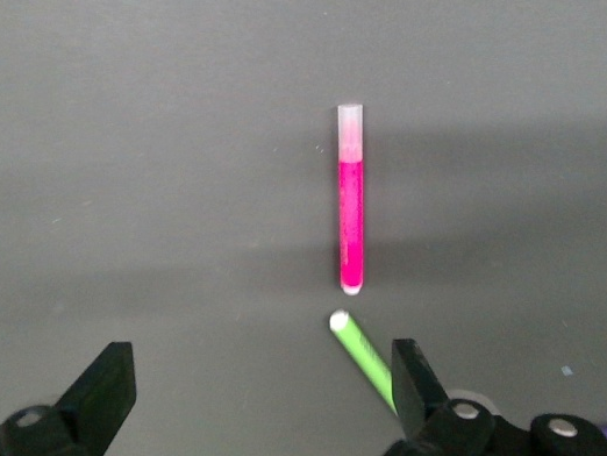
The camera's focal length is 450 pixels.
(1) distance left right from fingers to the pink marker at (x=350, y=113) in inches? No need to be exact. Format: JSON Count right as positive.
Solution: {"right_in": 2}
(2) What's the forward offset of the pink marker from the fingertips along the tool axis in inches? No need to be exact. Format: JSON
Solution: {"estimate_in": 5}
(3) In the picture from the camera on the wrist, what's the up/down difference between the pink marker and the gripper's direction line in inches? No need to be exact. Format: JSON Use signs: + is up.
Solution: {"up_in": 4}
